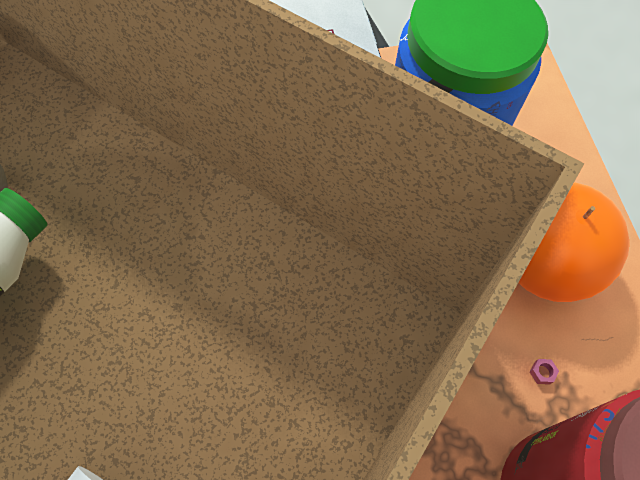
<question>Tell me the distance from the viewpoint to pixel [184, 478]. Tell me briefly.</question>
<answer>Pixel [184, 478] appears at a camera distance of 13.1 inches.</answer>
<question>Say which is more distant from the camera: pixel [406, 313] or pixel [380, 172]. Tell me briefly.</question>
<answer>When pixel [406, 313] and pixel [380, 172] are compared by camera distance, the farther is pixel [406, 313].</answer>
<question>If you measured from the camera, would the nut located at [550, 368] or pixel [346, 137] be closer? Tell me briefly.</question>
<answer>Weighing the nut located at [550, 368] against pixel [346, 137] for camera distance, the nearer is pixel [346, 137].</answer>
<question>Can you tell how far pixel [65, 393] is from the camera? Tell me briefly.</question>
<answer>The distance from the camera to pixel [65, 393] is 13.8 inches.</answer>
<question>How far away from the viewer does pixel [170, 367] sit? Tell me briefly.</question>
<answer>The estimated depth of pixel [170, 367] from the camera is 14.1 inches.</answer>
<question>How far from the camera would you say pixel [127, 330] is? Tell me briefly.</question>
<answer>Pixel [127, 330] is at a depth of 14.4 inches.</answer>
